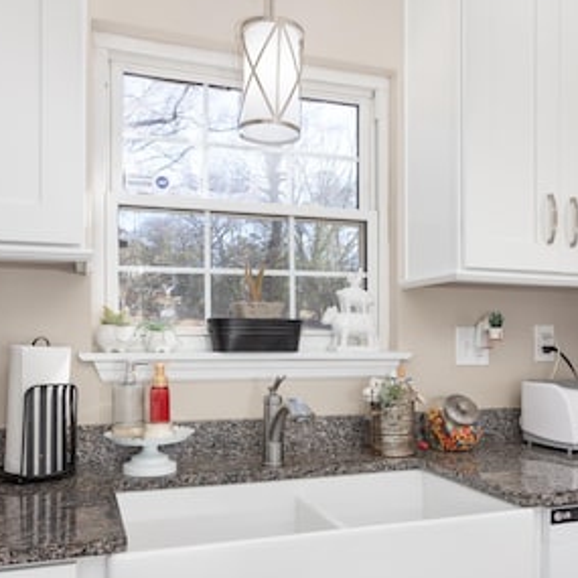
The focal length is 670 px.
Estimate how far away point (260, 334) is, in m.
1.951
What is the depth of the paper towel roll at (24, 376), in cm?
161.8
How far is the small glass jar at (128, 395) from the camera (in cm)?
179.2
